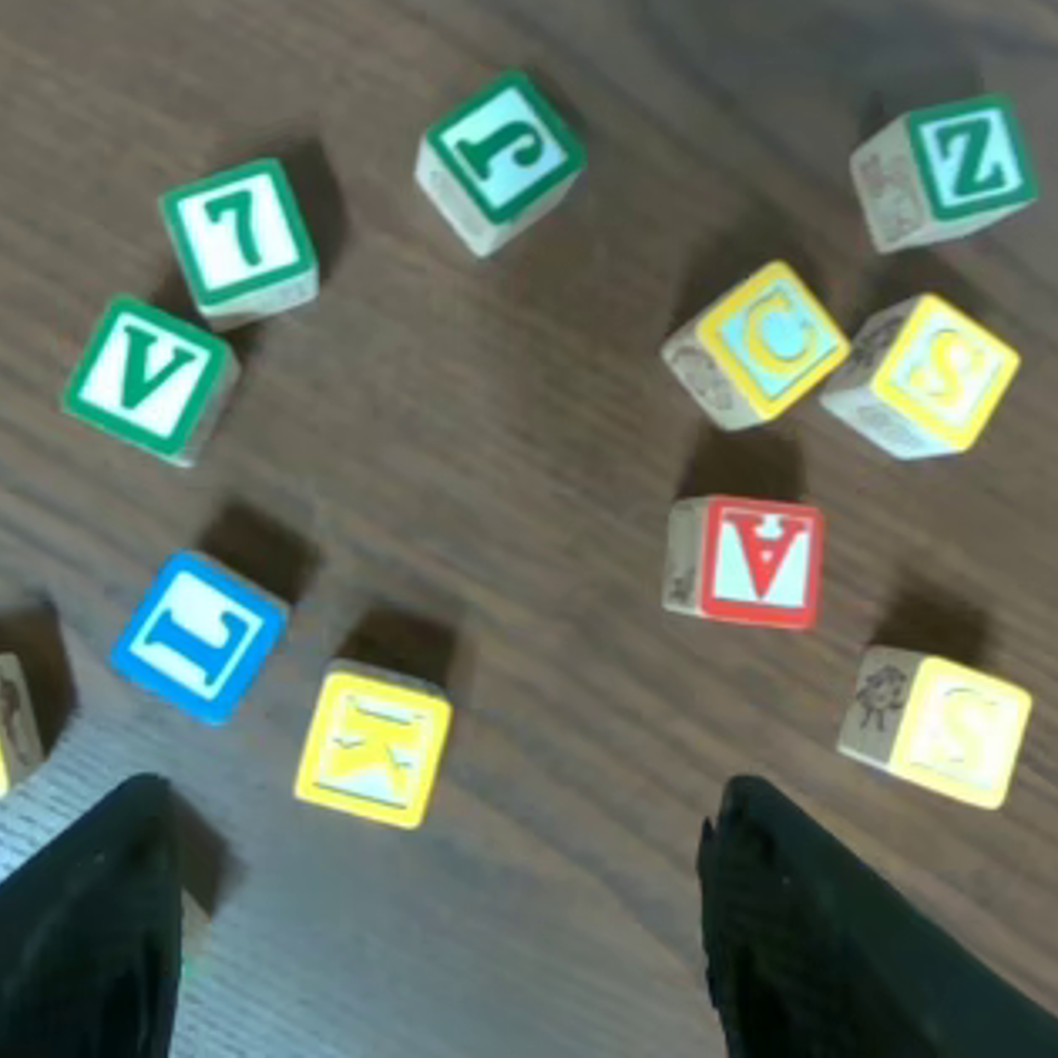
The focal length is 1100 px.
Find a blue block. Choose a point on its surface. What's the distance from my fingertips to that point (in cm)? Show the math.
Where the fingertips would meet: at (424, 841), depth ~ 9.5 cm
Blue block: at (206, 626), depth ~ 25.0 cm
Forward = object depth - fingertip depth = 25.0 - 9.5 = 15.5 cm
Right of the fingertips ~ -5.1 cm
Down from the fingertips ~ 0.6 cm
Total distance = sqrt(forward**2 + right**2 + down**2) = sqrt(15.5**2 + (-5.1)**2 + 0.6**2) = 16.3 cm
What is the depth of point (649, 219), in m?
0.298
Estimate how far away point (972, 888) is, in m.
0.290
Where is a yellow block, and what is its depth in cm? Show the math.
Position in the image: (377, 733)
Opposite edges: (355, 815), (392, 679)
Apparent size = sqrt((392 - 355)**2 + (815 - 679)**2) = 141 px
Actual size ~ 3.2 cm
Depth = focal length * actual size / apparent size = 1100 * 3.2 / 141 = 25.0 cm
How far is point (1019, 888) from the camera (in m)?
0.291
